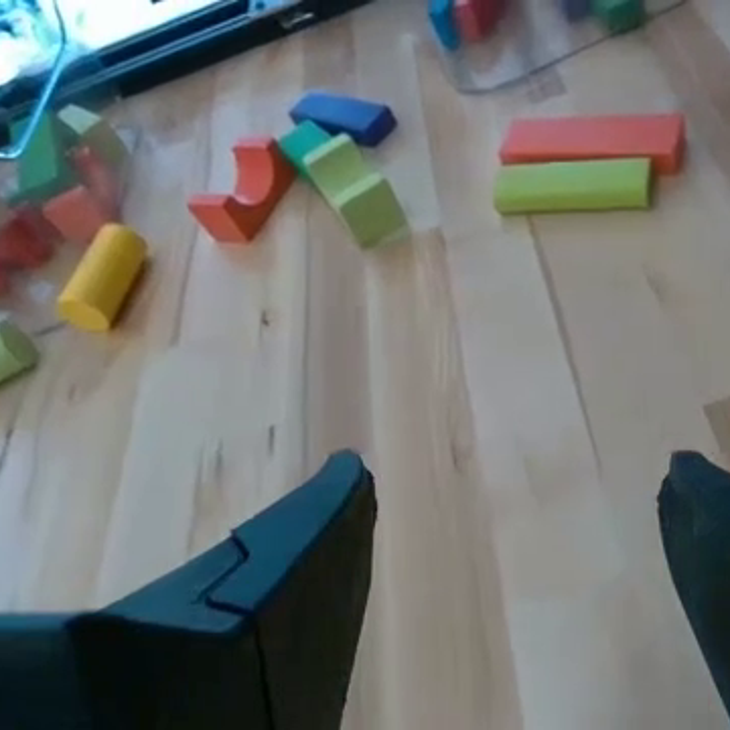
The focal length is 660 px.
Against the lime-green block at [599, 183], is the blue block at [347, 114] positioned right or left in this shot?
1. right
2. left
2
right or left: where does the lime-green block at [599, 183] have to go to get to the green block at [307, 138]?
1. right
2. left
2
Should the gripper go up or down in the frame to approach the blue block at [347, 114]?
1. up
2. down
1
